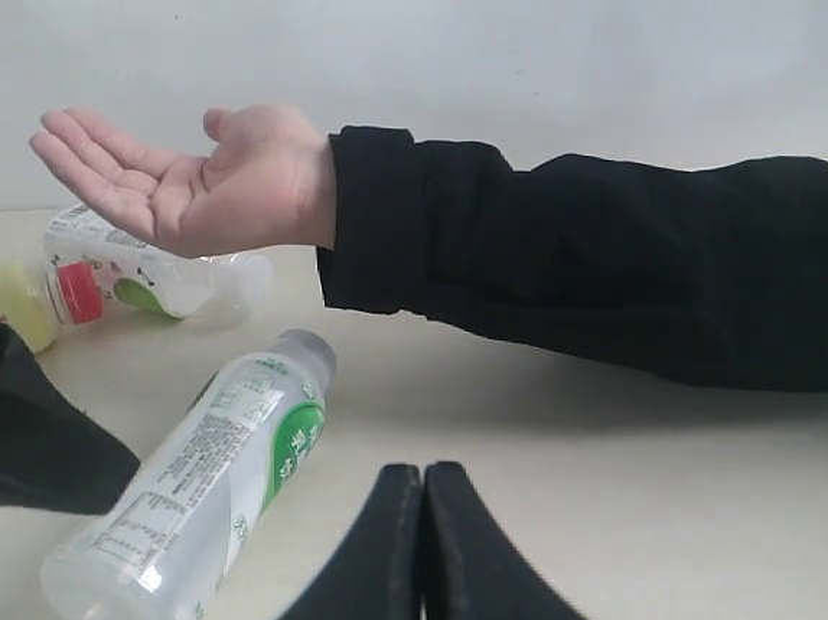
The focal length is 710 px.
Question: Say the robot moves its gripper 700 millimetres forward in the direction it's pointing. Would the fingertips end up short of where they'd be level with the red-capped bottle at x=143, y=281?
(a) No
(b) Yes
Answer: a

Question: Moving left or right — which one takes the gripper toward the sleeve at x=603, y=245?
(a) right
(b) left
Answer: a

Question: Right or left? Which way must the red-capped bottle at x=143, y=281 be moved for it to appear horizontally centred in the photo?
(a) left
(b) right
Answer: b

